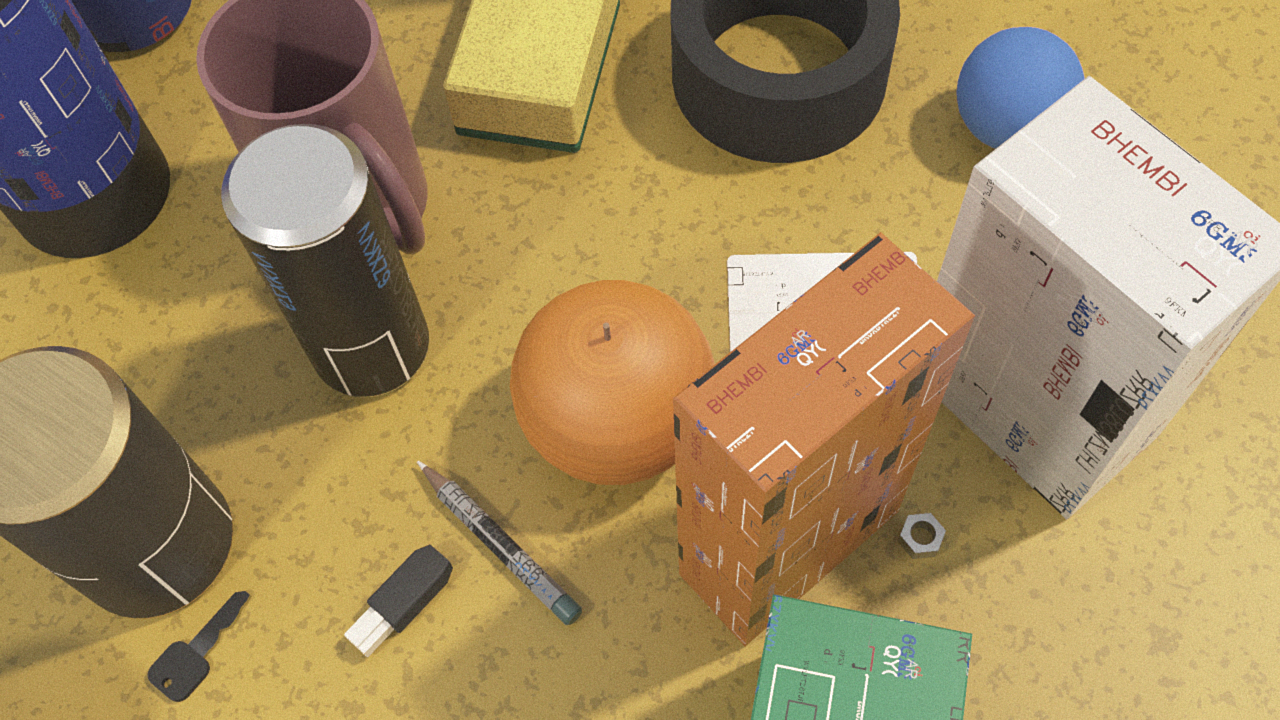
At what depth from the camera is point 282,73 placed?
1.952 ft

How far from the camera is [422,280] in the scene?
613mm

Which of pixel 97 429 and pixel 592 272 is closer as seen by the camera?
pixel 97 429

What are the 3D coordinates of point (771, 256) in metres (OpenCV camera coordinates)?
(0.060, -0.047, 0.611)

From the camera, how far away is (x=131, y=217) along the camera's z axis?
0.619 m

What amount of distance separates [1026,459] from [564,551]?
19.3 cm

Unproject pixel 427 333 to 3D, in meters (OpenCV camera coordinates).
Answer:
(-0.094, -0.012, 0.591)

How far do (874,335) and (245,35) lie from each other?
1.039 ft

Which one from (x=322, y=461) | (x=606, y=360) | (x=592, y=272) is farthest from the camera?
(x=592, y=272)

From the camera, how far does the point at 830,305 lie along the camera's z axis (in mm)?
404

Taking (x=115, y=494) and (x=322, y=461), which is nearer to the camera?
(x=115, y=494)

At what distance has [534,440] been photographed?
1.729 feet

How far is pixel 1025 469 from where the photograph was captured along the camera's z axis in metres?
0.551

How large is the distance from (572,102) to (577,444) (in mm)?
179

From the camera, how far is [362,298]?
0.515 metres

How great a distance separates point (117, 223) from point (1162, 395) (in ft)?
1.491

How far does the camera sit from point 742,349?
398mm

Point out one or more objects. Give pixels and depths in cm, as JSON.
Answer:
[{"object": "pencil", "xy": [504, 547], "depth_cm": 54.5}]
